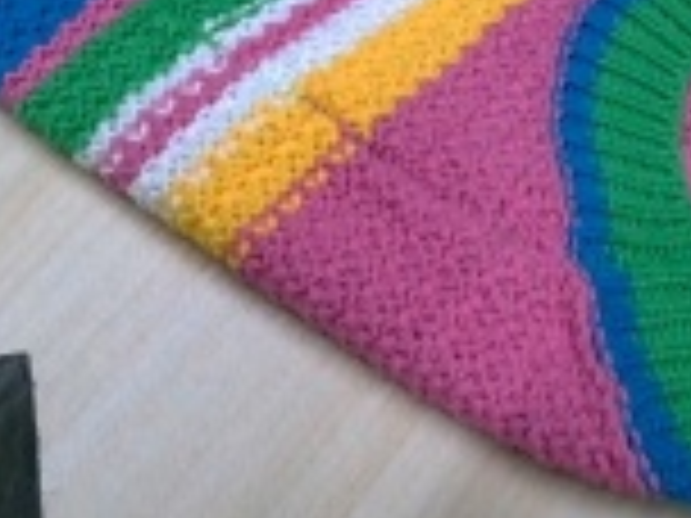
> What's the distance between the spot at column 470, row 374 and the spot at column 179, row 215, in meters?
Somewhere around 0.051 m.
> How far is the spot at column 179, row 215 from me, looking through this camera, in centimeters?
I'd estimate 15.6 cm.
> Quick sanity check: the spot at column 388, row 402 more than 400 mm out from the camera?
no
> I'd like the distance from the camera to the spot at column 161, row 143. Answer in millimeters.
It's about 159 mm away.
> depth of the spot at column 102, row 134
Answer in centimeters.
Looks like 16.1 cm.
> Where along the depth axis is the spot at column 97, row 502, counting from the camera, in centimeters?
Roughly 13.6 cm from the viewpoint.
